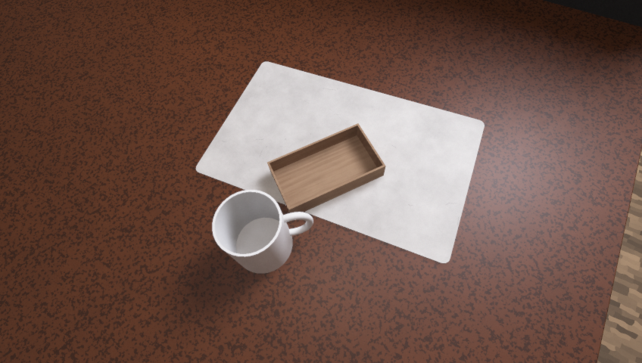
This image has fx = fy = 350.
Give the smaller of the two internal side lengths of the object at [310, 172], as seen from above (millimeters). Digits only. 83
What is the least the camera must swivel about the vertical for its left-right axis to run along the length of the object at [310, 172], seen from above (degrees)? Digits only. 25
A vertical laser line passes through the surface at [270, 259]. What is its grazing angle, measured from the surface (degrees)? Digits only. 0
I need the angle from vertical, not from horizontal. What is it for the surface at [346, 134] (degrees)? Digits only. 1
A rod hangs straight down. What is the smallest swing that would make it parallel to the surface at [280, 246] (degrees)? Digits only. 0
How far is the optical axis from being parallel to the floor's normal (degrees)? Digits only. 26
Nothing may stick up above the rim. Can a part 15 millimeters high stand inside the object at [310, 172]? Yes
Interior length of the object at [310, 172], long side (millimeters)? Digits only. 155
